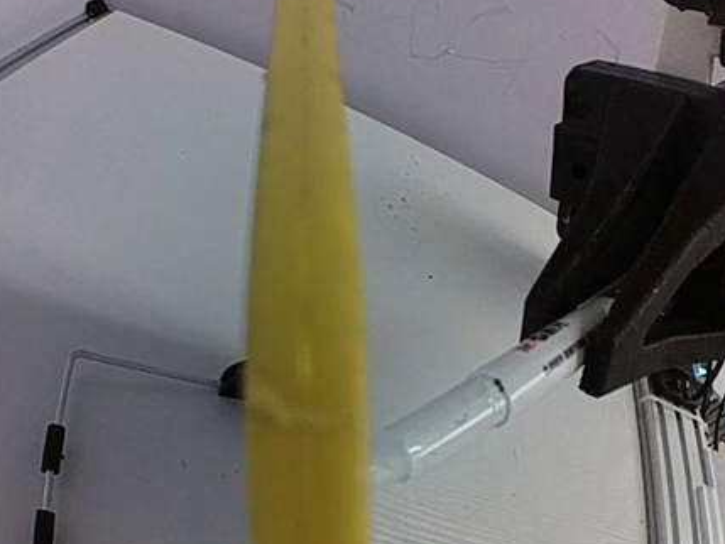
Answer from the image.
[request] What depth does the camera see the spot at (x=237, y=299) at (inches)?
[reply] It's roughly 16.1 in from the lens.
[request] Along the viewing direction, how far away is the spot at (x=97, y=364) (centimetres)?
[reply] Its depth is about 32.9 cm.
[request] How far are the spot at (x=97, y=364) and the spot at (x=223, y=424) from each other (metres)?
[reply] Best guess: 0.089 m.
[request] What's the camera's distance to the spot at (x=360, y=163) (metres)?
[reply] The depth is 0.597 m.
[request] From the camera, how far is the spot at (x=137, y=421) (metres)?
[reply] 0.317 m.
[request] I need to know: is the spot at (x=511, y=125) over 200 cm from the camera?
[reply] nope
